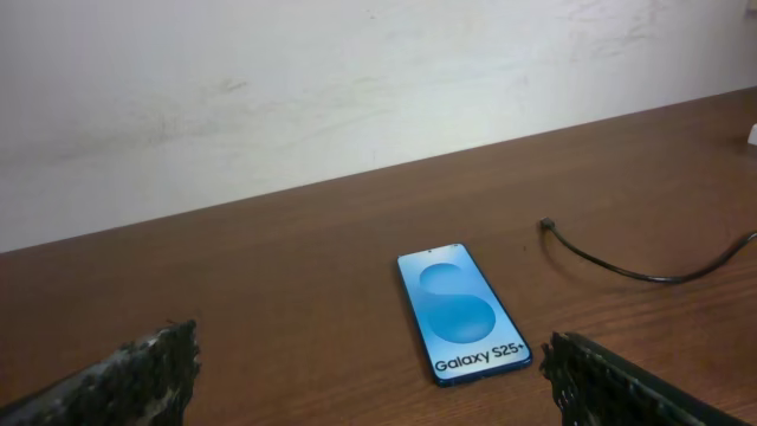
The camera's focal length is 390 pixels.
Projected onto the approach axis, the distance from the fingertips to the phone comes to 16 cm.
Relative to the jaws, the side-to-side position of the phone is 8 cm to the right.
